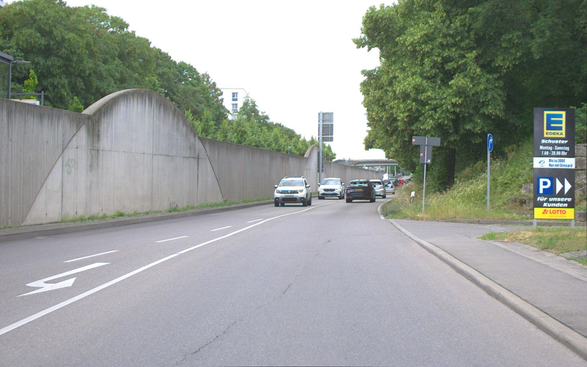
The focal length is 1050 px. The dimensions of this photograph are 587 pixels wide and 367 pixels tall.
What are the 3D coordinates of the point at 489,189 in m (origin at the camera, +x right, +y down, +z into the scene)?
(7.30, 0.36, 38.76)

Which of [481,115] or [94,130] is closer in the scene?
[94,130]

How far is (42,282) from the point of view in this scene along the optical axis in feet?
48.2

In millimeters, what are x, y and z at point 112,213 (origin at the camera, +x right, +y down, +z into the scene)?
(-5855, 1079, 34320)

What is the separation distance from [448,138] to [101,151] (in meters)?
12.3

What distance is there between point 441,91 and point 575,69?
547 centimetres

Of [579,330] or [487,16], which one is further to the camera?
[487,16]

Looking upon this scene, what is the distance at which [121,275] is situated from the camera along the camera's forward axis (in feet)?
51.3

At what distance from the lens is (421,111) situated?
1636 inches

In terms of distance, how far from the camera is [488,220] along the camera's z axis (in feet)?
112

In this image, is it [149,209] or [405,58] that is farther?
[405,58]

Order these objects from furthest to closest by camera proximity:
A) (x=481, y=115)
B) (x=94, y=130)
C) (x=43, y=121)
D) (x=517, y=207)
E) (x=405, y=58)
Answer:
(x=405, y=58), (x=481, y=115), (x=517, y=207), (x=94, y=130), (x=43, y=121)

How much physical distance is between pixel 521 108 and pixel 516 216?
1123 centimetres

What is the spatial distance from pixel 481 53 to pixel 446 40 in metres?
2.38

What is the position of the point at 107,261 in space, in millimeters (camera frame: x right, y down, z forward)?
(-3203, 1411, 18230)

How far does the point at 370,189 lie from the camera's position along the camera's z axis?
65.8 meters

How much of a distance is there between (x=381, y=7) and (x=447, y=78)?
449 centimetres

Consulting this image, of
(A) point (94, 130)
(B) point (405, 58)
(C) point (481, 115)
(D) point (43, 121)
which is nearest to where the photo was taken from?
(D) point (43, 121)

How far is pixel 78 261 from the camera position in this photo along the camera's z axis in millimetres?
18126

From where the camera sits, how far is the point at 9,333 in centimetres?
998

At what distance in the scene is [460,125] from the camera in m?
41.4

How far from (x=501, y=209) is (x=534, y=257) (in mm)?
16738

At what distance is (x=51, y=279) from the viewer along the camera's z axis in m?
15.2
